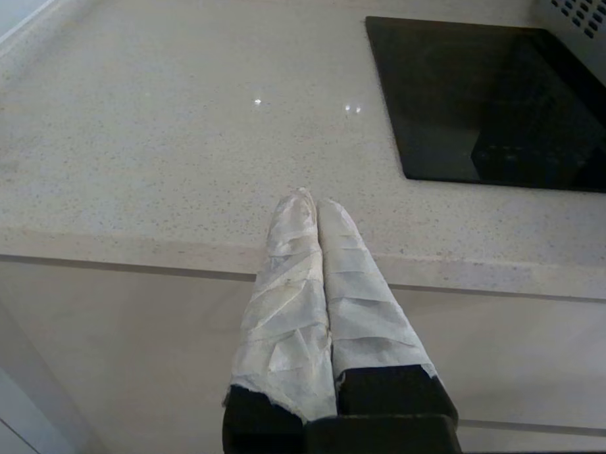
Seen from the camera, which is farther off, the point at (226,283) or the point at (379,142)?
the point at (379,142)
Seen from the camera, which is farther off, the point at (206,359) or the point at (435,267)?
the point at (206,359)
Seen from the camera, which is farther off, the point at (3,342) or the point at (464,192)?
the point at (3,342)
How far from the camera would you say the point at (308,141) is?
47.4 cm
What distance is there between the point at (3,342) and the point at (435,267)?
55.3 cm
